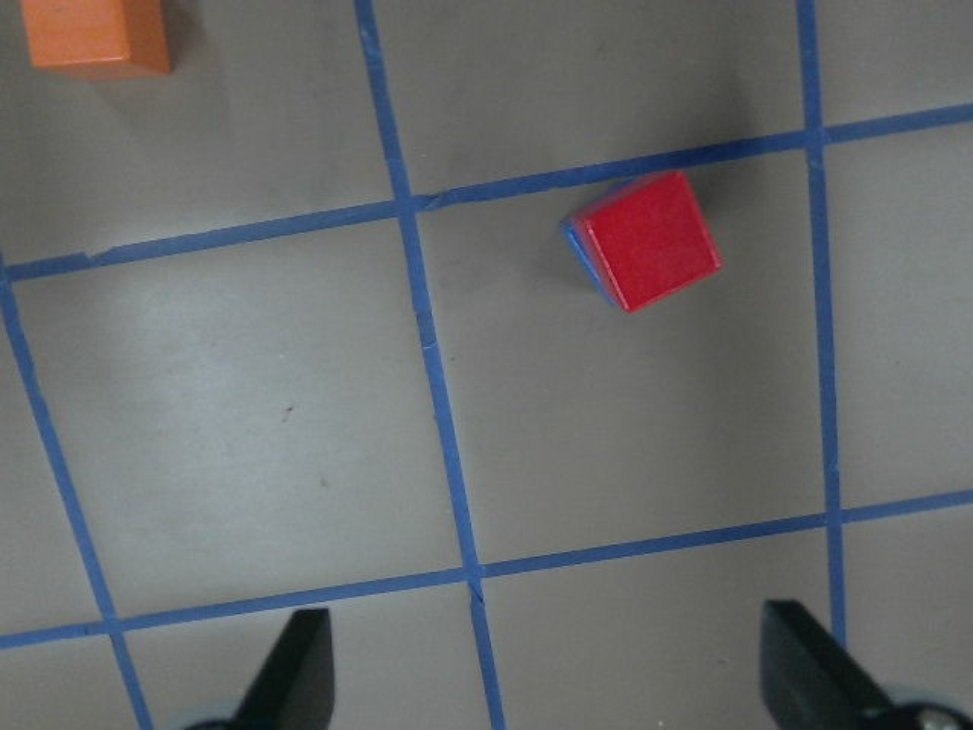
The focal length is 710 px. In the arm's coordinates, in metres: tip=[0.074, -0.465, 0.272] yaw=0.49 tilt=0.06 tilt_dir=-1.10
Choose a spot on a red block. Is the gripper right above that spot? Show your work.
Red block: pixel (646, 242)
Where the gripper would land: (510, 382)
Offset right in the picture ≈ 0.060 m
Offset up in the picture ≈ 0.083 m
Picture right, in the arm's axes = (cos(yaw), sin(yaw)) = (cos(0.49), sin(0.49)) = (0.882, 0.471)
Picture up, in the arm's axes = (-sin(yaw), cos(yaw)) = (-0.471, 0.882)
Move = offset right × picture right + offset up × picture up = 0.060 × (0.882, 0.471) + 0.083 × (-0.471, 0.882) = (0.014, 0.101) m
New position = tip + move = (0.074, -0.465) + (0.014, 0.101) = (0.088, -0.364) m
Distance to move = √(0.014² + 0.101²) = 0.102 m
Lined up (within 0.02 m)? 0.102 ≥ 0.02, so no
